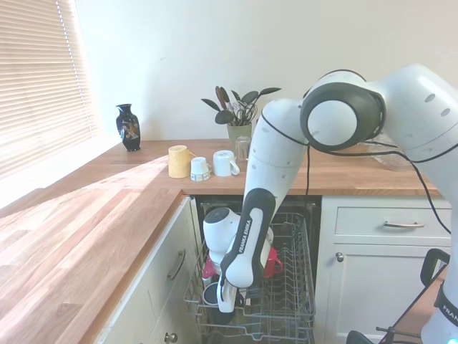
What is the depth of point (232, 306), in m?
0.743
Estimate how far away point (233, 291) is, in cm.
77.3
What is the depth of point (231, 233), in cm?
71.8
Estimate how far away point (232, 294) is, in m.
0.762
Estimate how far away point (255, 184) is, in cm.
60.0
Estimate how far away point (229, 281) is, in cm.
75.1
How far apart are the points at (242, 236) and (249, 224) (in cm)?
8.4
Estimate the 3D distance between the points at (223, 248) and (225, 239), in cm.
2.8
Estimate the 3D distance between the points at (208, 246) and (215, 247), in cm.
2.4
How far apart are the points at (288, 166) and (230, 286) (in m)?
0.367
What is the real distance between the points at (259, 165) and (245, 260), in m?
0.213
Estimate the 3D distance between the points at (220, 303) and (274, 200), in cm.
34.3
